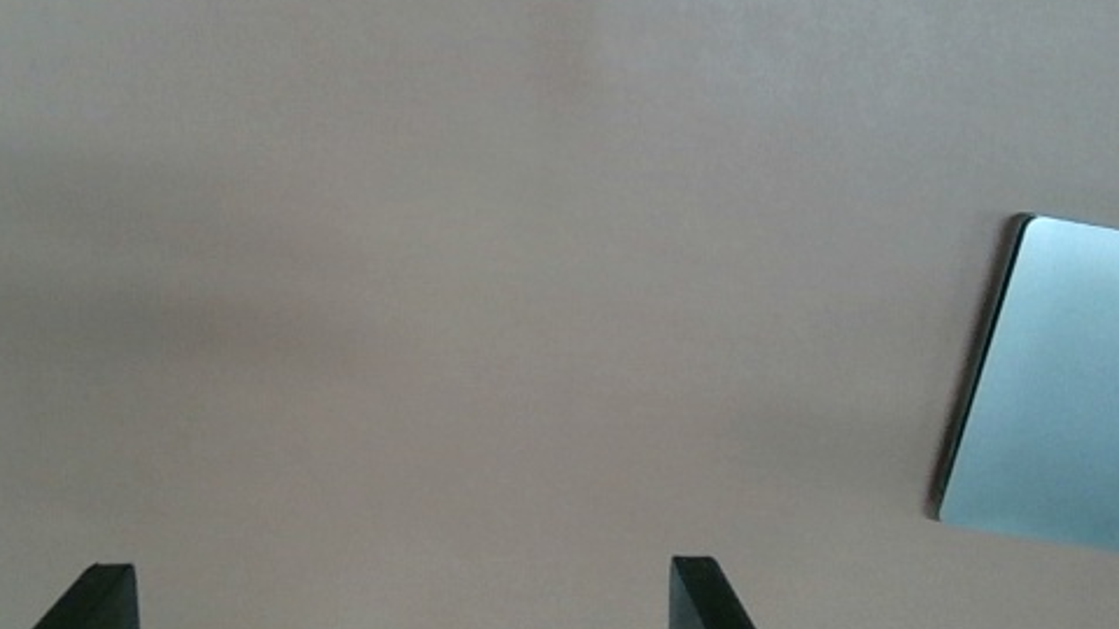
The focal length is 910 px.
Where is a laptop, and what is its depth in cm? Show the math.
Pixel: (1078, 441)
Edge pixels: (1068, 540), (1115, 232)
Apparent size = sqrt((1115 - 1068)^2 + (540 - 232)^2) = 312 px
Real size ≈ 20.8 cm
Distance from the camera = focal length * real size / apparent size = 910 * 20.8 / 312 = 60.7 cm
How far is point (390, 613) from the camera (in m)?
0.598
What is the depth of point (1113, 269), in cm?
55.7
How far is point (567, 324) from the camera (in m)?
0.563
